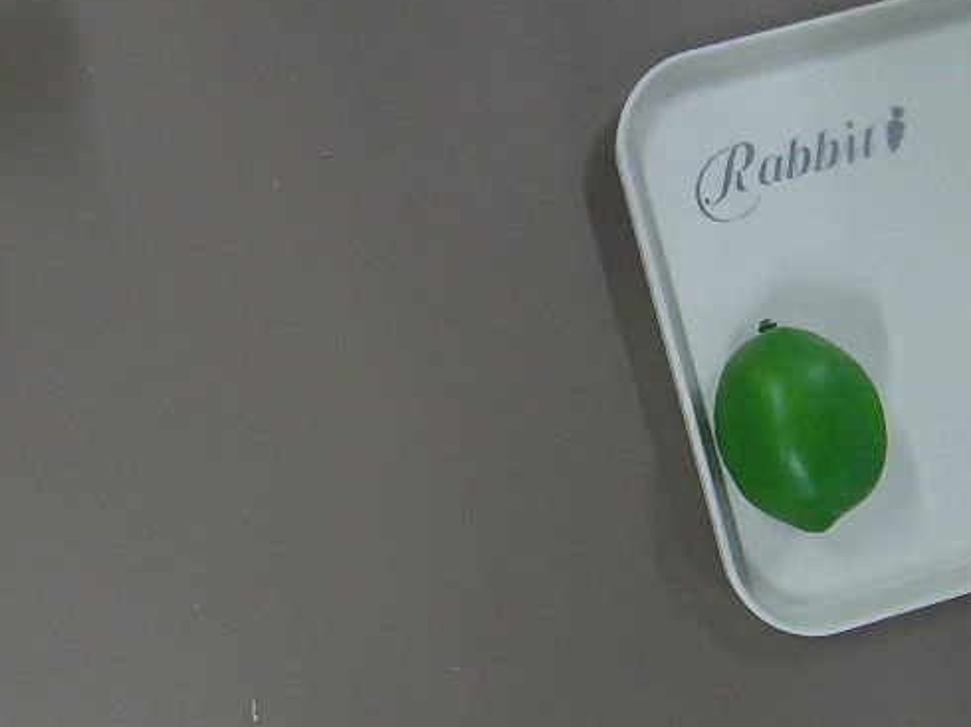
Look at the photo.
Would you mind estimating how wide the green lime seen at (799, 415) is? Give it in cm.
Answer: around 6.4 cm
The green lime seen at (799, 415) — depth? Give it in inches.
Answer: around 12.0 in
